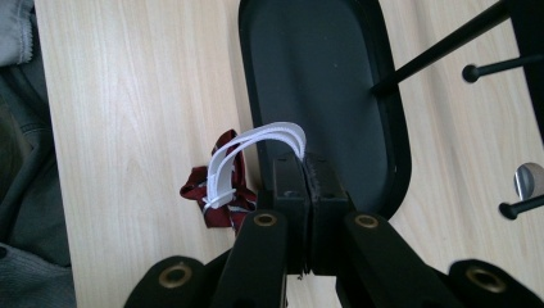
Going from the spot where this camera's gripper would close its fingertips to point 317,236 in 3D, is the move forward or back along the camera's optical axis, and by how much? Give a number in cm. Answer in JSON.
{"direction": "back", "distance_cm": 3.4}

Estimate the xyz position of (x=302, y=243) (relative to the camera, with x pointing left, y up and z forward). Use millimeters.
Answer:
(-9, -25, 79)

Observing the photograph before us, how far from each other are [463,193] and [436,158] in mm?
52

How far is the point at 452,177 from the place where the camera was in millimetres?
324

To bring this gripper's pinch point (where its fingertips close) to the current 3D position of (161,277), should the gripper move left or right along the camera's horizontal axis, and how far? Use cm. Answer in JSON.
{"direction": "left", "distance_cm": 3.0}

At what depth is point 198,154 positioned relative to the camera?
0.950ft

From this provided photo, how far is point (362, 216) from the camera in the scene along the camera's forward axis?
0.07m

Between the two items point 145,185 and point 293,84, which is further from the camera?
point 293,84

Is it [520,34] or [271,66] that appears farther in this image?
[271,66]

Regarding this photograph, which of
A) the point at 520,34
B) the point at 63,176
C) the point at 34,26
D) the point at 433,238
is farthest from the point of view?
the point at 34,26

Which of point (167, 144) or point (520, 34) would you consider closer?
point (520, 34)

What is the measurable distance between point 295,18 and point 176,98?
0.519 feet

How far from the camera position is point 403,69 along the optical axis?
25.1 cm

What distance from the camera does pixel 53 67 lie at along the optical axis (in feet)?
0.91

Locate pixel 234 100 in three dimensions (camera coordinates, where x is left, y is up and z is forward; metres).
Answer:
(0.040, 0.057, 0.299)

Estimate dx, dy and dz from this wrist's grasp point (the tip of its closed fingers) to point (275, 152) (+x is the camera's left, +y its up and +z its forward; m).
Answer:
(0.005, 0.008, 0.188)

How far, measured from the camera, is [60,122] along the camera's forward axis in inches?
10.82

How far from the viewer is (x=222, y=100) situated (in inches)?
11.71

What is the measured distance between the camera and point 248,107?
0.987 ft

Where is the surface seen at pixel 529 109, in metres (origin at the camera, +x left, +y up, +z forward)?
(-0.319, 0.054, 0.343)

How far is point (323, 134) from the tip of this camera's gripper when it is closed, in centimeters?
20.1

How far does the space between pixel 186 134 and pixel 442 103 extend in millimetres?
296

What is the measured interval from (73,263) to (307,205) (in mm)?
289

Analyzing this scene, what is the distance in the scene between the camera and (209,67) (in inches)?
11.75

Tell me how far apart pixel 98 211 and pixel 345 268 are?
0.28 meters

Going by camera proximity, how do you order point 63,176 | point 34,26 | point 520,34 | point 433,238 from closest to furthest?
1. point 520,34
2. point 63,176
3. point 433,238
4. point 34,26

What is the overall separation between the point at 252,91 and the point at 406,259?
0.861 ft
